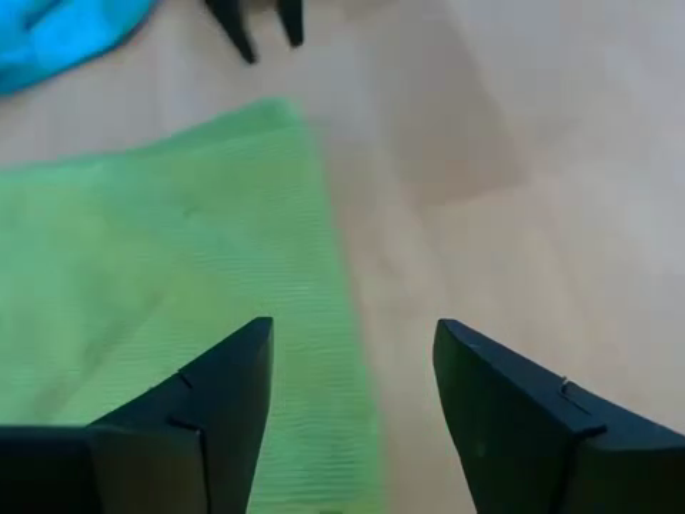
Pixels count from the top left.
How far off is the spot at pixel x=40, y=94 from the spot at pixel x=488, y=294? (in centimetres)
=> It's about 23.1 centimetres.
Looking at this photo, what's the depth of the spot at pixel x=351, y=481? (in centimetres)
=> Looks like 14.4 centimetres.
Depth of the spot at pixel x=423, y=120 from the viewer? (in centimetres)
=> Approximately 19.6 centimetres.
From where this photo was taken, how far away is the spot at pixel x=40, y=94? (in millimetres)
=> I'd estimate 222 millimetres.
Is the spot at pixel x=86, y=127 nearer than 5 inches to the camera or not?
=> No
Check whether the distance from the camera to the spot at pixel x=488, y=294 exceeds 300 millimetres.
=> No
